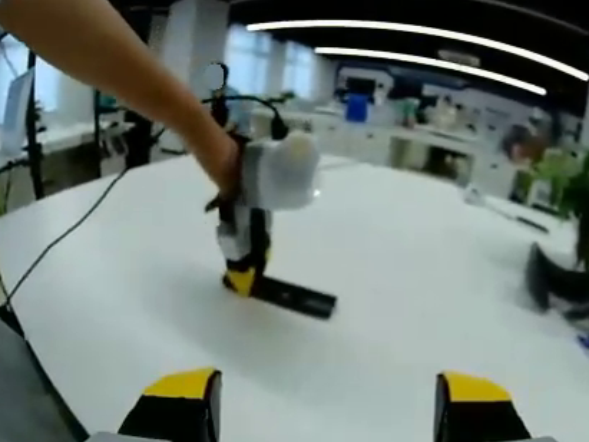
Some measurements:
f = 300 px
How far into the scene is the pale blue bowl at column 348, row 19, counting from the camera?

I can't find the pale blue bowl in this picture.

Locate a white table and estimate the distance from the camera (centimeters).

column 437, row 287, 41 cm

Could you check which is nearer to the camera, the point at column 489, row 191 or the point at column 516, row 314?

The point at column 516, row 314

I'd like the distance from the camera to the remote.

Approx. 36 cm

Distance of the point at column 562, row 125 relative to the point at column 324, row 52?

Approx. 457 cm

